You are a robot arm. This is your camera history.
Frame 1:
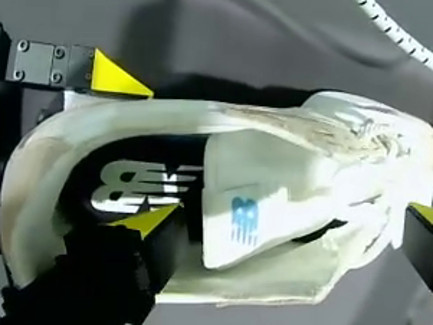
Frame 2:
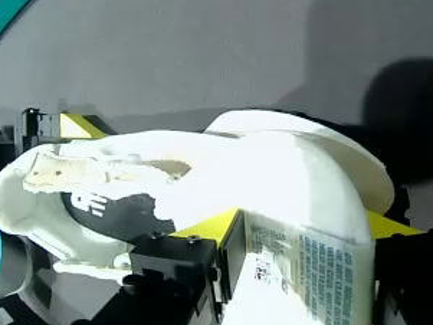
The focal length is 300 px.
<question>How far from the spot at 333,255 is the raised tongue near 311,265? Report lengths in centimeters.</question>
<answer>1.0</answer>
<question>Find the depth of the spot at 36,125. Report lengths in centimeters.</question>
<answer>26.5</answer>
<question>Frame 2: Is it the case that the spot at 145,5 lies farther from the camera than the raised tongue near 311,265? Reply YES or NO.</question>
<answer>YES</answer>
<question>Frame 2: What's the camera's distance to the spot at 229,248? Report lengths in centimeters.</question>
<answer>9.8</answer>
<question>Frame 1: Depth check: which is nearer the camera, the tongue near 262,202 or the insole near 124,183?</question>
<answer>tongue</answer>
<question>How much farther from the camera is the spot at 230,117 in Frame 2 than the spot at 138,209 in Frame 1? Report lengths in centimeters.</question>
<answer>2.5</answer>
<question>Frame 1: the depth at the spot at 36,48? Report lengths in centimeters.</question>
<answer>12.7</answer>
